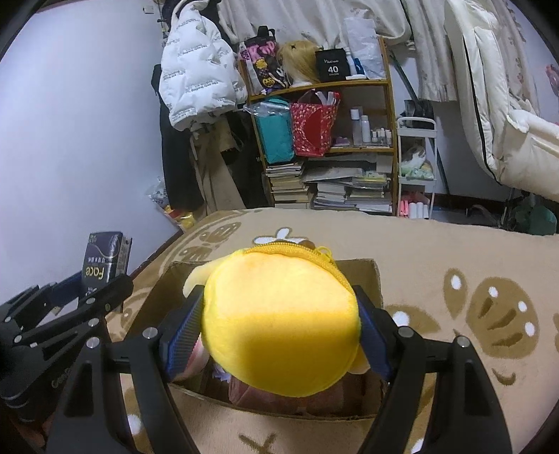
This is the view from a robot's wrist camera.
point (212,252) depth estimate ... 462 mm.
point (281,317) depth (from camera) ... 92 mm.
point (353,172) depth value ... 1041 mm.
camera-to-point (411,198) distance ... 1022 mm.
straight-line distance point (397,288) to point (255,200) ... 1125 mm.
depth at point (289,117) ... 913 mm.
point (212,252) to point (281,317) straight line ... 398 mm.
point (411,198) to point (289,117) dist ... 762 mm.
